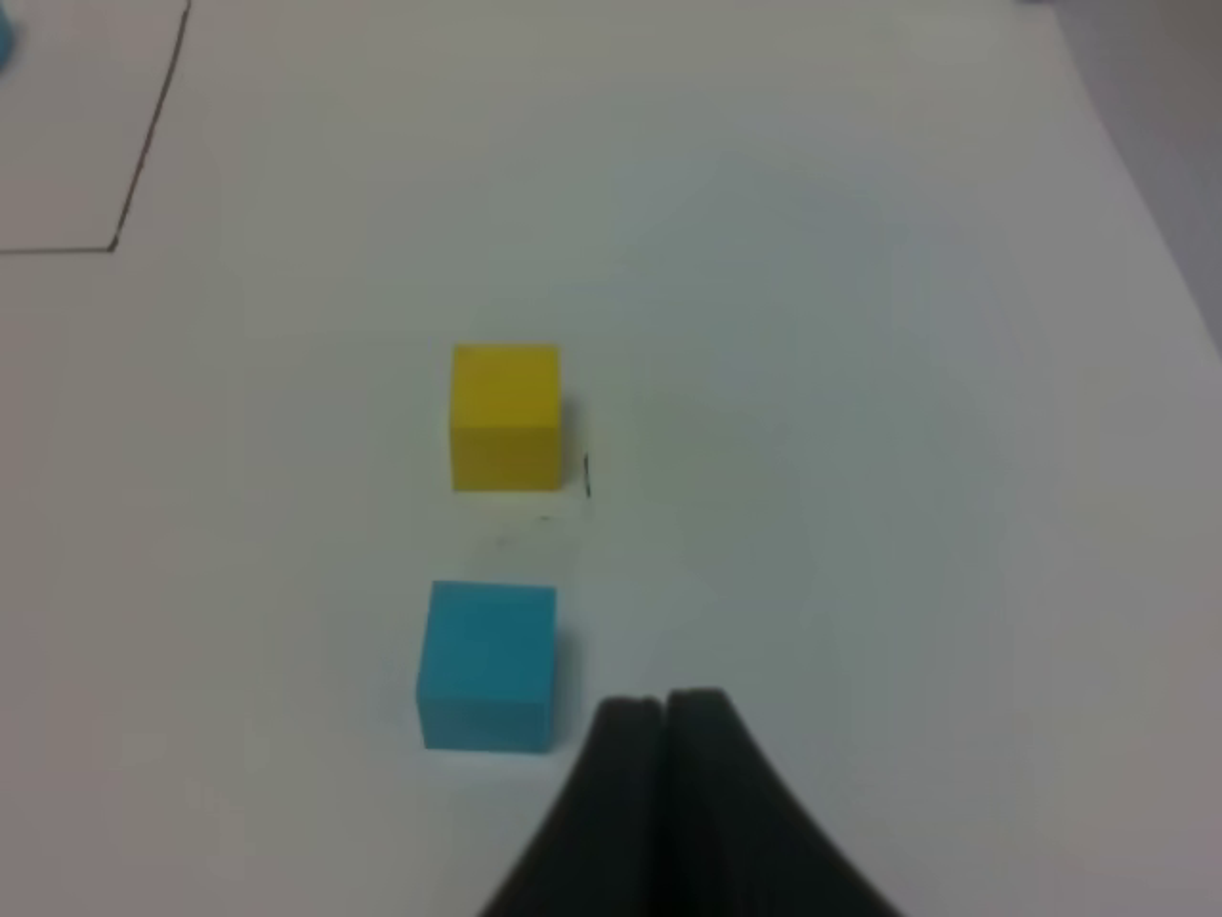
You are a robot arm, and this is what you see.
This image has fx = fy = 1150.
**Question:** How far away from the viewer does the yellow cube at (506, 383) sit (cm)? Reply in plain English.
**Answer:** Along the camera's viewing axis, the yellow cube at (506, 383) is 41.9 centimeters out.

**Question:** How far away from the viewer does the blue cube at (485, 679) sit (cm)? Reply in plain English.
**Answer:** Along the camera's viewing axis, the blue cube at (485, 679) is 34.8 centimeters out.

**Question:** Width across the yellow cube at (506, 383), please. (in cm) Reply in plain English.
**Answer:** A gripper closing on the yellow cube at (506, 383) needs an opening of about 3.9 centimeters.

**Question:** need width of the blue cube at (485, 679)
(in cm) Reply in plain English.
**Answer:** In reality, the blue cube at (485, 679) is 4.1 centimeters wide.

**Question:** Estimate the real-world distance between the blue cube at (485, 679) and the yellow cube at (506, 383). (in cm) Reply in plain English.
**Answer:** The distance separating the blue cube at (485, 679) and the yellow cube at (506, 383) is roughly 11.9 centimeters.

